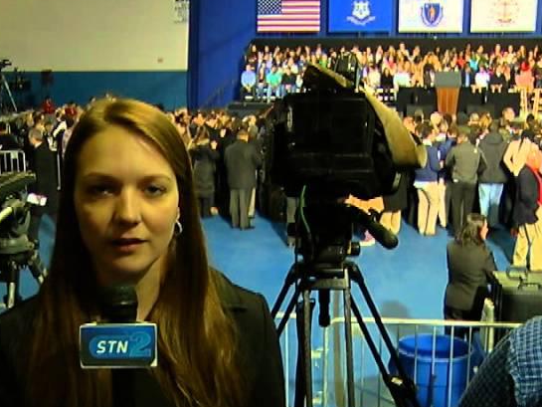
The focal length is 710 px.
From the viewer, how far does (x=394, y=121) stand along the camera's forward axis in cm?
244

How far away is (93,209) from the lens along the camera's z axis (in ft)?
4.47

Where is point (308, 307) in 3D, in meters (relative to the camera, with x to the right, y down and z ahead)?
(0.13, 0.36, 2.46)

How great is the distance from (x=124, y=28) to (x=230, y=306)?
67.7 feet

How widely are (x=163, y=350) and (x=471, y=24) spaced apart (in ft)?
66.8

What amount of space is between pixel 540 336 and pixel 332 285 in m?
1.46

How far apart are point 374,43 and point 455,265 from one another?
15.7 m

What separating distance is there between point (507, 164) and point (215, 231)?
162 inches

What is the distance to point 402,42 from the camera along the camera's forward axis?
65.9 feet

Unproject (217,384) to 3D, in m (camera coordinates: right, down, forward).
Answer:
(-0.11, 0.38, 1.48)

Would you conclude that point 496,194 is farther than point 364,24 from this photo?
No

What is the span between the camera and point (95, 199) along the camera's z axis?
53.7 inches

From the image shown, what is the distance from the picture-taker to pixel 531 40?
1973cm

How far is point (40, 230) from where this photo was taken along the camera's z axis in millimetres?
9931

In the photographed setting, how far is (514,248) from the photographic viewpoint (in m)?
9.12

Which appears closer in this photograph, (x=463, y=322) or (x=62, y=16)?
(x=463, y=322)

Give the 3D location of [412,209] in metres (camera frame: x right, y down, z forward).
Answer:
(2.07, 0.09, 10.54)

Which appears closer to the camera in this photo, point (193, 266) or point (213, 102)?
point (193, 266)

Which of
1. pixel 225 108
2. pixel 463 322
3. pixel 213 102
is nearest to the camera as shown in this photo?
pixel 463 322

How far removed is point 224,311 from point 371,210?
3.93ft

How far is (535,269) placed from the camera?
8.42 meters

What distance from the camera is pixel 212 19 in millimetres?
21291

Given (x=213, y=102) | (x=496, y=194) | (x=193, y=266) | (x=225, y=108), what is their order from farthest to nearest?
(x=213, y=102), (x=225, y=108), (x=496, y=194), (x=193, y=266)
